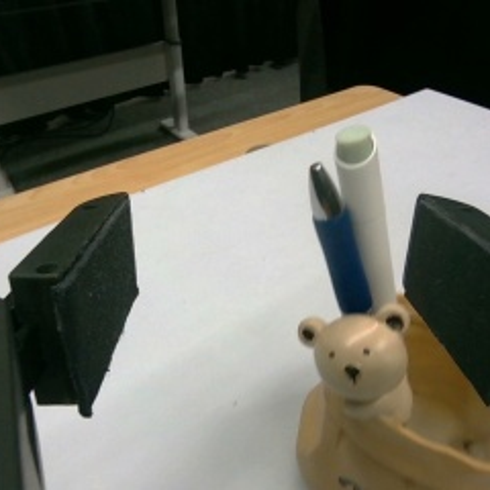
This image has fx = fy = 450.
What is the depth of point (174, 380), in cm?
23.9
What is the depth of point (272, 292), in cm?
28.9
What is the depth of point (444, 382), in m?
0.194
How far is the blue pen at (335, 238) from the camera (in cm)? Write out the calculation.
True size ≈ 1.0 cm
Edge pixels: (321, 243), (352, 234)
Size in pixels = √((352 - 321)² + (243 - 234)²) = 32 px
Depth = focal length × true size / size in pixels = 450 × 1.0 / 32 = 14.1 cm
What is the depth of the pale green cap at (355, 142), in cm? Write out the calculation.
True size ≈ 1.1 cm
Edge pixels: (355, 125), (355, 162)
Size in pixels = 162 - 125 = 37 px
Depth = focal length × true size / size in pixels = 450 × 1.1 / 37 = 13.4 cm
